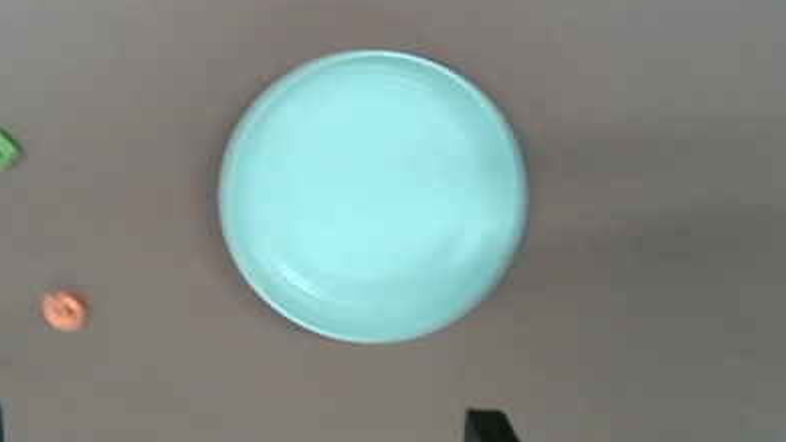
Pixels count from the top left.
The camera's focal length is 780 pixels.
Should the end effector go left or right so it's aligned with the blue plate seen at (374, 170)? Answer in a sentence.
I'd say right.

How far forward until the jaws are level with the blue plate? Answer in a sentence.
It's 37.3 cm.

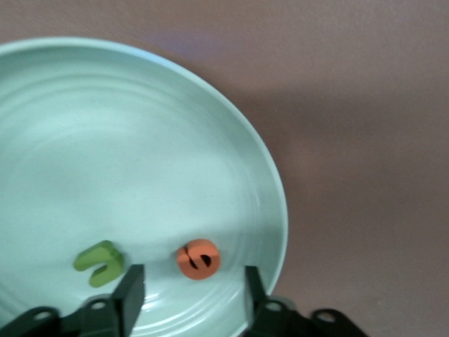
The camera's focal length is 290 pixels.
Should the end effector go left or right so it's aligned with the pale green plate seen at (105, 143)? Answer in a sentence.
I'd say left.

